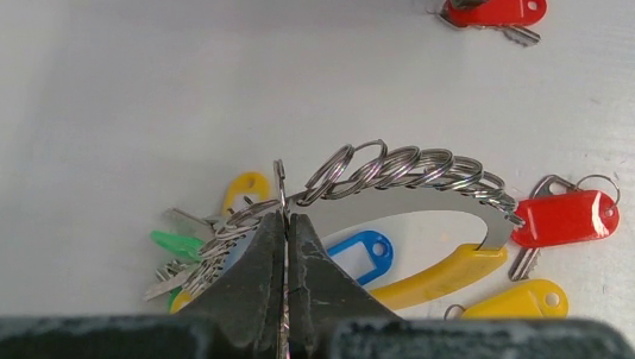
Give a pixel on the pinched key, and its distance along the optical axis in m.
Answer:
(500, 5), 0.261 m

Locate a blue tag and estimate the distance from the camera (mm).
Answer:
(365,254), 244 mm

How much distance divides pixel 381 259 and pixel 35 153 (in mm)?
196

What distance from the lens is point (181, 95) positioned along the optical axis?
0.274 metres

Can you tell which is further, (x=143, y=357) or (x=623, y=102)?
(x=623, y=102)

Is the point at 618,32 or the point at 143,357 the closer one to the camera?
the point at 143,357

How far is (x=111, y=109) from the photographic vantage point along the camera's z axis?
0.277m

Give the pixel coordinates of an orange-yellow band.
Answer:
(440,275)

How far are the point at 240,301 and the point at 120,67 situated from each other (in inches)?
9.26

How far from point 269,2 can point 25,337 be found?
0.886ft

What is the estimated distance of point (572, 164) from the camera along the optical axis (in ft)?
0.803

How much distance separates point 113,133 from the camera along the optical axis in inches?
10.76

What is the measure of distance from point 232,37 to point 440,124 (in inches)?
4.75

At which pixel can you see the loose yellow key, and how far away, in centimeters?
(523, 298), 22.8 centimeters

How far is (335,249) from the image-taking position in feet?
0.802

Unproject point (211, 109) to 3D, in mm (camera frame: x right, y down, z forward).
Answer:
(-57, -37, 270)

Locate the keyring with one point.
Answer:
(404, 168)

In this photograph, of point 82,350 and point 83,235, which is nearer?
point 82,350

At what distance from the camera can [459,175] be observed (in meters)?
0.150

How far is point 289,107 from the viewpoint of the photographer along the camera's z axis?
266mm

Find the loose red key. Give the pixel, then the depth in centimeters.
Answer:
(565, 218), 23.4 centimeters

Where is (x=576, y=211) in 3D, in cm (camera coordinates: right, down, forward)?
(11.5, 1.4, 23.5)

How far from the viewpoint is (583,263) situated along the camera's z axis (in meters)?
0.235
